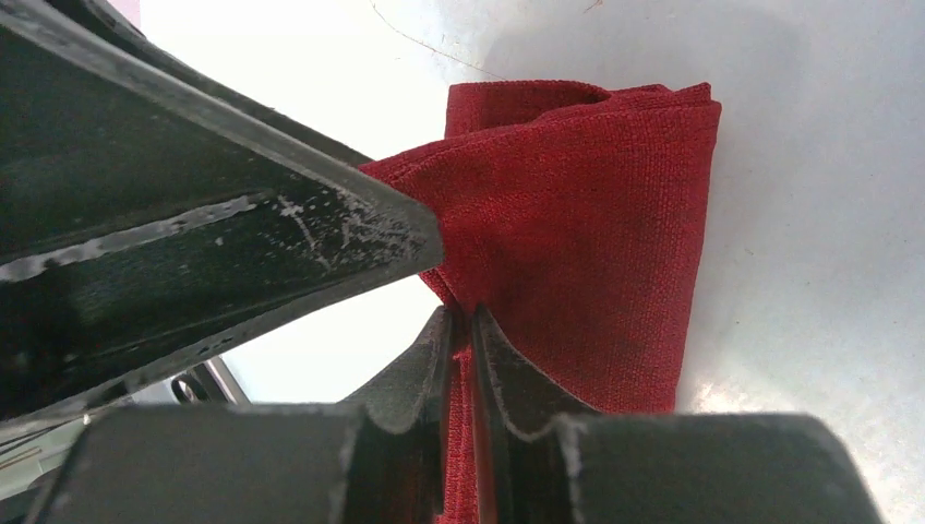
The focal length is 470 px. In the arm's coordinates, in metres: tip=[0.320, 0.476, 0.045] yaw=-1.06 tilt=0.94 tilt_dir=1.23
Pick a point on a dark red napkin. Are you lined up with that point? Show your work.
Dark red napkin: pixel (560, 182)
Where the gripper would land if lowered vertically: (514, 295)
Gap right in the picture ≈ 0.031 m
Gap up in the picture ≈ 0.043 m
Picture right, in the arm's axes = (cos(yaw), sin(yaw)) = (cos(-1.06), sin(-1.06)) = (0.489, -0.872)
Picture up, in the arm's axes = (-sin(yaw), cos(yaw)) = (0.872, 0.489)
Move = gap right · picture right + gap up · picture up = 0.031 · (0.489, -0.872) + 0.043 · (0.872, 0.489) = (0.053, -0.006) m
Target = tip + move = (0.320, 0.476) + (0.053, -0.006) = (0.373, 0.470) m
Length of the move = √(0.053² + (-0.006)²) = 0.053 m
Lined up (within 0.02 m)? 0.053 ≥ 0.02, so no
